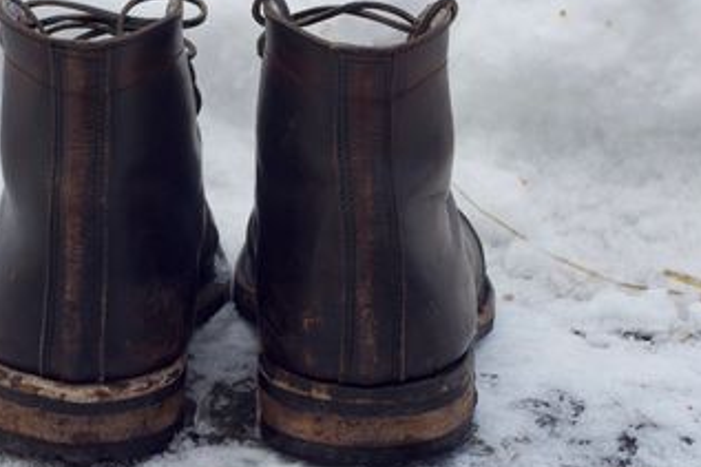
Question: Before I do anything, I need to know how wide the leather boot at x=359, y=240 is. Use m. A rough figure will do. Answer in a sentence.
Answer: To fit around the leather boot at x=359, y=240, the fingers should spread 0.10 metres.

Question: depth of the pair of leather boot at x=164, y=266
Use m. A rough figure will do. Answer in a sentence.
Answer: The range from the camera to the pair of leather boot at x=164, y=266 is 0.99 metres.

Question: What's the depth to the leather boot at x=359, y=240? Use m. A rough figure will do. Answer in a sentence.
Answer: The estimated depth of the leather boot at x=359, y=240 from the camera is 0.97 metres.

